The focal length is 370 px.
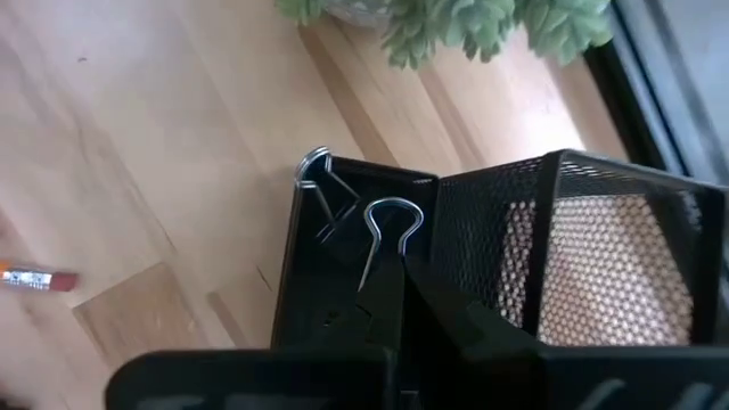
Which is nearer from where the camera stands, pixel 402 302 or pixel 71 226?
pixel 402 302

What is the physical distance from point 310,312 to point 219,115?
0.295 feet

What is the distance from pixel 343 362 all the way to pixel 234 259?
0.131 metres

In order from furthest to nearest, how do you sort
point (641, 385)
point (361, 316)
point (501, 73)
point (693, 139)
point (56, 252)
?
point (693, 139) → point (501, 73) → point (56, 252) → point (361, 316) → point (641, 385)

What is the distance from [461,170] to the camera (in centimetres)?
17.9

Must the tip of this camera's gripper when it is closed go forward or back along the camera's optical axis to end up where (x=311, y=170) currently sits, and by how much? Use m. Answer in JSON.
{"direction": "forward", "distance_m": 0.043}

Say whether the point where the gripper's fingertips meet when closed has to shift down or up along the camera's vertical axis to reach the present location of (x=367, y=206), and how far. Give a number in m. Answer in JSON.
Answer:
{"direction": "up", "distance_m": 0.019}

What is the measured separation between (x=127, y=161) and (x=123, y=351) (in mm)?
74

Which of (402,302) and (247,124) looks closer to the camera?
(402,302)

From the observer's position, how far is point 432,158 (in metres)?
0.175

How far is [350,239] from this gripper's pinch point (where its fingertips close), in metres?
0.050

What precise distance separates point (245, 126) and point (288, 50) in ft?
0.126

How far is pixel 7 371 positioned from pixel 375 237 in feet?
0.472

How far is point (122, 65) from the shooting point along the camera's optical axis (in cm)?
14.4

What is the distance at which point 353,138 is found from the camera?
0.166 meters

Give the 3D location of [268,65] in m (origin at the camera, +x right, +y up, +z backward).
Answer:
(-0.044, 0.061, -0.157)

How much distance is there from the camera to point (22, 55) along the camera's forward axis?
0.446 feet

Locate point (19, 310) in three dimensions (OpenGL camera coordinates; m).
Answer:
(-0.130, -0.038, -0.135)

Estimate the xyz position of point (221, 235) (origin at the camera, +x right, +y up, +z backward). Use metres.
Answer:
(-0.062, -0.011, -0.152)

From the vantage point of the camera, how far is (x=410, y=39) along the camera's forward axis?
0.450 ft

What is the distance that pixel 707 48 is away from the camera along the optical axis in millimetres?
214

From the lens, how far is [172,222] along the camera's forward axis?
148 millimetres

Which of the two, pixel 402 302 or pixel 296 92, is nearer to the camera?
pixel 402 302

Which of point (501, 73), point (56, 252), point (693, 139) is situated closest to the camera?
point (56, 252)

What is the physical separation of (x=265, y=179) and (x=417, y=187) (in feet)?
0.211

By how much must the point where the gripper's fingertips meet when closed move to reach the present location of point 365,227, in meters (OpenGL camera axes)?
(-0.013, 0.011, -0.046)

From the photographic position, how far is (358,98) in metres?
0.167
